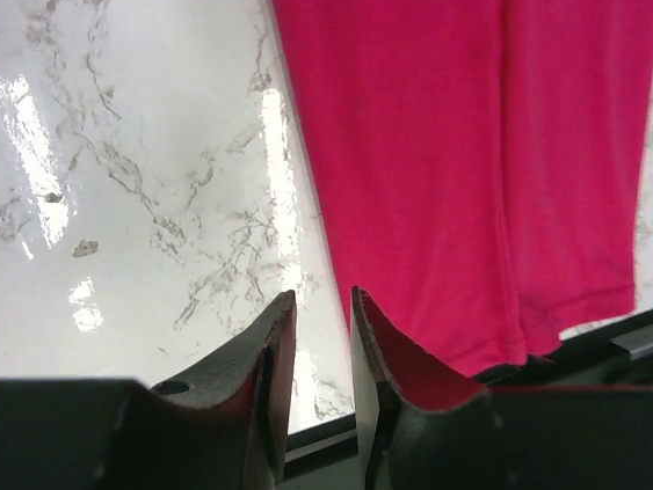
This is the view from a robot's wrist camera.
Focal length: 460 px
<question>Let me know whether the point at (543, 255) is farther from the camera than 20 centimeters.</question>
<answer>yes</answer>
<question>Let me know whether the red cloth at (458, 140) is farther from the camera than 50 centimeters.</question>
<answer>no</answer>
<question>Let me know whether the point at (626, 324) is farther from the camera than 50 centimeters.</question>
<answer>no</answer>
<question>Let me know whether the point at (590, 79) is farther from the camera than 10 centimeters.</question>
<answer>yes</answer>
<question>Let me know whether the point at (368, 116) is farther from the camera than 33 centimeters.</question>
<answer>no</answer>
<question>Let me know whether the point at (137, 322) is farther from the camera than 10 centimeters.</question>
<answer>yes</answer>
